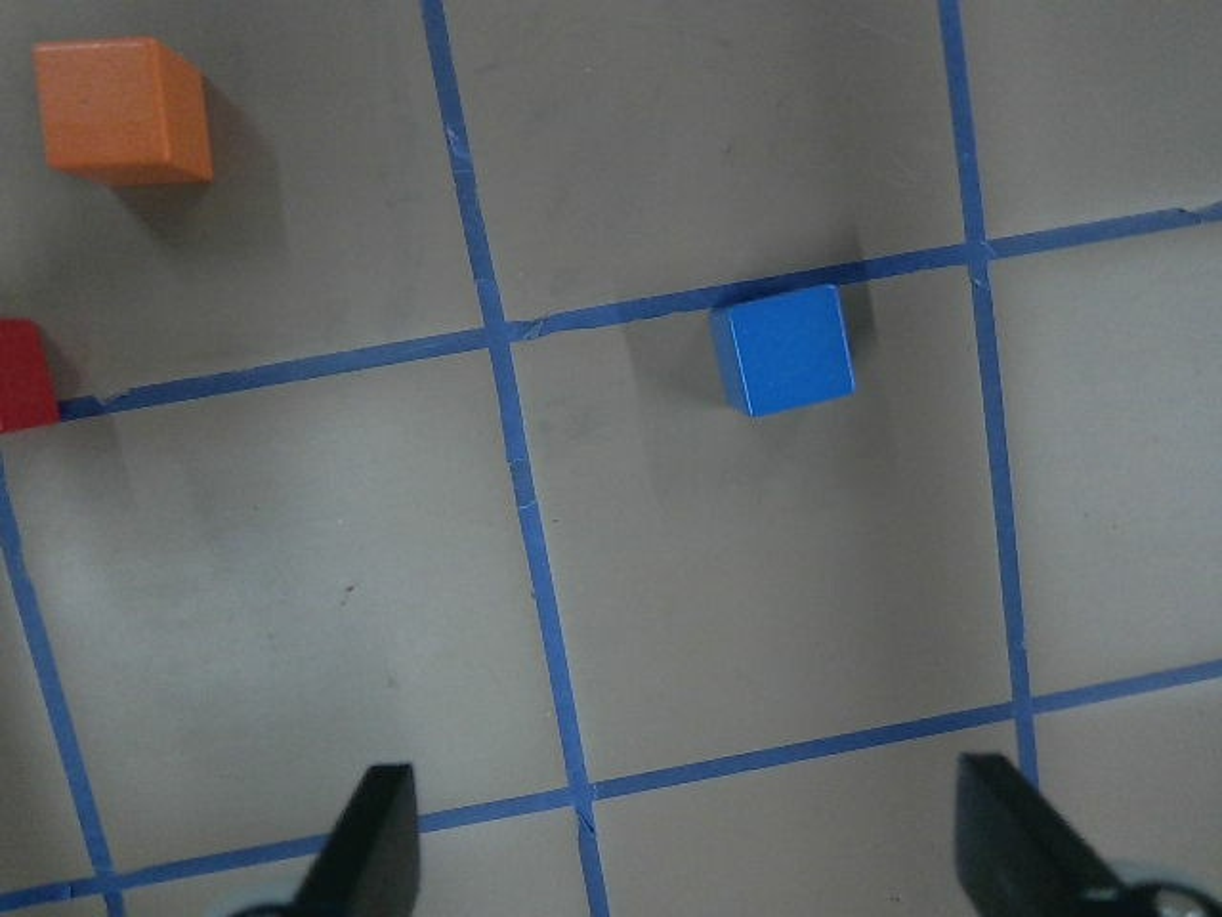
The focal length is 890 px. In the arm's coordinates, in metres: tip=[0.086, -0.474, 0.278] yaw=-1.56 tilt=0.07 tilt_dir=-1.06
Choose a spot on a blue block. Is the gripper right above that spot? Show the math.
Blue block: at (783, 344)
Where the gripper would land: (606, 530)
Offset right in the image: about 0.077 m
Offset up in the image: about 0.088 m
Image right, in the arm's axes = (cos(yaw), sin(yaw)) = (cos(-1.56), sin(-1.56)) = (0.011, -1.000)
Image up, in the arm's axes = (-sin(yaw), cos(yaw)) = (1.000, 0.011)
Move = offset right * image right + offset up * image up = 0.077 * (0.011, -1.000) + 0.088 * (1.000, 0.011) = (0.089, -0.076) m
New position = tip + move = (0.086, -0.474) + (0.089, -0.076) = (0.175, -0.550) m
Length of the move = sqrt(0.089^2 + (-0.076)^2) = 0.117 m
Lined up (within 0.02 m)? 0.117 >= 0.02, so no
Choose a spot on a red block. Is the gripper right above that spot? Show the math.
Red block: at (27, 396)
Where the gripper would land: (606, 530)
Offset right in the image: about -0.258 m
Offset up in the image: about 0.074 m
Image right, in the arm's axes = (cos(yaw), sin(yaw)) = (cos(-1.56), sin(-1.56)) = (0.011, -1.000)
Image up, in the arm's axes = (-sin(yaw), cos(yaw)) = (1.000, 0.011)
Move = offset right * image right + offset up * image up = -0.258 * (0.011, -1.000) + 0.074 * (1.000, 0.011) = (0.071, 0.259) m
New position = tip + move = (0.086, -0.474) + (0.071, 0.259) = (0.157, -0.215) m
Length of the move = sqrt(0.071^2 + 0.259^2) = 0.269 m
Lined up (within 0.02 m)? 0.269 >= 0.02, so no
